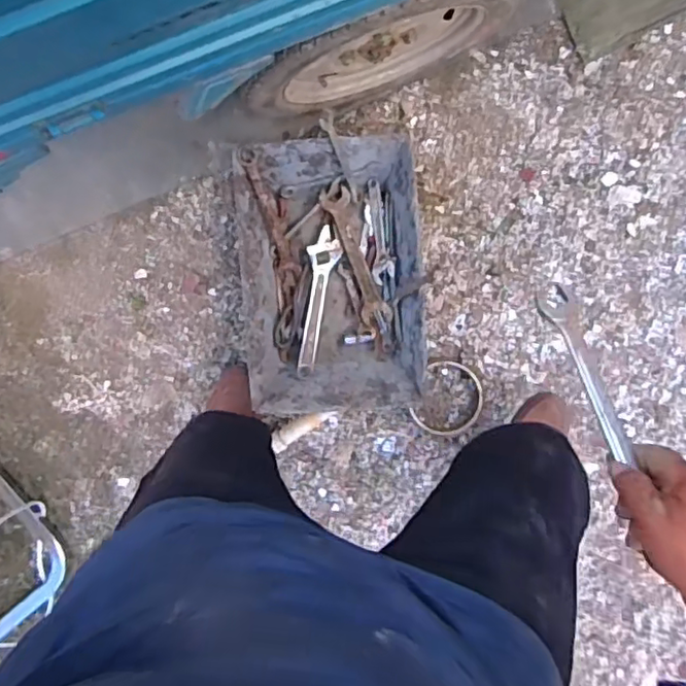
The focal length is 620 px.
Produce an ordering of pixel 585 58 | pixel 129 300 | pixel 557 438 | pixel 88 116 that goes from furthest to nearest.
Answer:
pixel 129 300 → pixel 585 58 → pixel 557 438 → pixel 88 116

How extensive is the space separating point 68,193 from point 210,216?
0.275m

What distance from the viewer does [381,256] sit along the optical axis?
113.2 cm

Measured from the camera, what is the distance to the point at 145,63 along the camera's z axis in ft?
1.884

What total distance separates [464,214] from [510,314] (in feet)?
0.673

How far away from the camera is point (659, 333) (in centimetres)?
118.1

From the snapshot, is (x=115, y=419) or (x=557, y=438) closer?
(x=557, y=438)

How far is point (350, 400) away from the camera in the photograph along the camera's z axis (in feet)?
3.705

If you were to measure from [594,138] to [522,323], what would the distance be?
1.196 ft

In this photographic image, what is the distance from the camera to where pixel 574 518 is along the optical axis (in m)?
0.640

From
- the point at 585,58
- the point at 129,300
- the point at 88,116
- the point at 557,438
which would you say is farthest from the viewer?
the point at 129,300

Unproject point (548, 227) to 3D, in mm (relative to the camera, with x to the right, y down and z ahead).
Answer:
(382, -221, 1140)

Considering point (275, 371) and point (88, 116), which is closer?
point (88, 116)

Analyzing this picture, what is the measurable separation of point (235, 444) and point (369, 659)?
20.22 inches

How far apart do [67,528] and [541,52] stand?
4.268 feet

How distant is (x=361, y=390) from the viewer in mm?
1134

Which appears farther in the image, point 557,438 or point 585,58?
point 585,58

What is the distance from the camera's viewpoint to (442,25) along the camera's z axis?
0.881 m

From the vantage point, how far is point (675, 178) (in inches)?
42.90

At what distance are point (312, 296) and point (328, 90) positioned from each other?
1.194 feet

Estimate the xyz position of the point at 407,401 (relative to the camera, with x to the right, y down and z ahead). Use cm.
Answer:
(11.8, 10.1, 116.8)

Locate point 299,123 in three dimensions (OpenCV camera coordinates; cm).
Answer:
(-8.2, -41.3, 110.9)

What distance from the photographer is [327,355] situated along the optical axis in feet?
3.876
